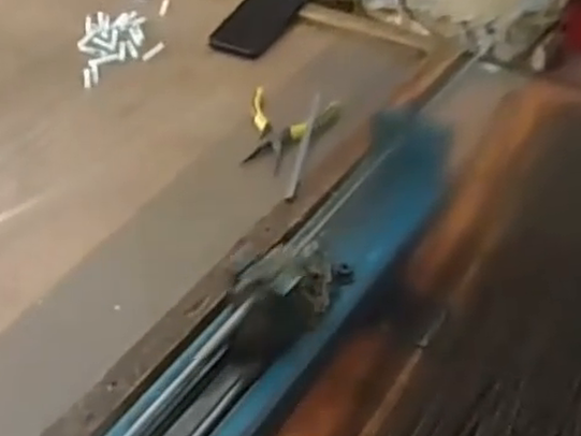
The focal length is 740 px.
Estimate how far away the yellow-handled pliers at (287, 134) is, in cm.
87.6
